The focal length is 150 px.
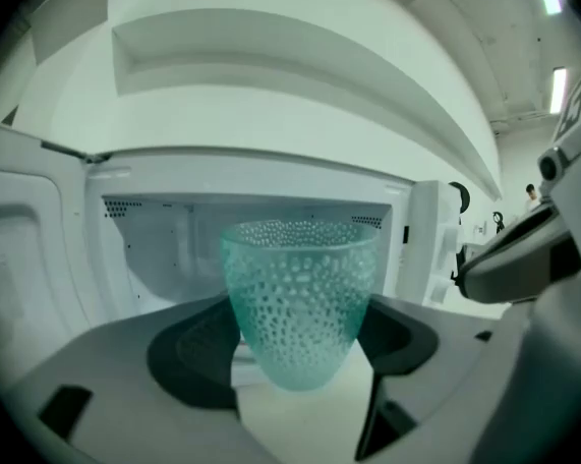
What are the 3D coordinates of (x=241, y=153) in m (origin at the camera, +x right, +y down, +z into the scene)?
(-0.036, -0.056, 0.099)

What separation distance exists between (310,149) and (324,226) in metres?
0.388

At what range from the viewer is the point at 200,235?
0.334 m

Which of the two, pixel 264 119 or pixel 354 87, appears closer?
pixel 264 119

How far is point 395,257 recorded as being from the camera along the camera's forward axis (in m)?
0.160

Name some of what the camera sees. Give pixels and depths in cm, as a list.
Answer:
- green cup [299,301]: 4.8 cm

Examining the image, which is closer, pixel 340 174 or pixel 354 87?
pixel 340 174

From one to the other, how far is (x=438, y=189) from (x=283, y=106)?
43.6cm

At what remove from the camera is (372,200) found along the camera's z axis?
138 millimetres

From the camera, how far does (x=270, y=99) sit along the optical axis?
34.7 cm

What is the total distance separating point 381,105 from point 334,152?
1.198 feet

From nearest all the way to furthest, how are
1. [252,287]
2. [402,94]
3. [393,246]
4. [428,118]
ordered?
[252,287]
[393,246]
[402,94]
[428,118]

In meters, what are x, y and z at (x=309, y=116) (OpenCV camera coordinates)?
(0.054, -0.345, 0.385)

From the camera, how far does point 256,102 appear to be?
0.340 meters

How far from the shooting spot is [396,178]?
5.64 inches

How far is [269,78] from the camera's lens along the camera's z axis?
334 mm

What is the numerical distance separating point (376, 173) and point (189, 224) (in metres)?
0.355

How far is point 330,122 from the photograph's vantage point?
404mm
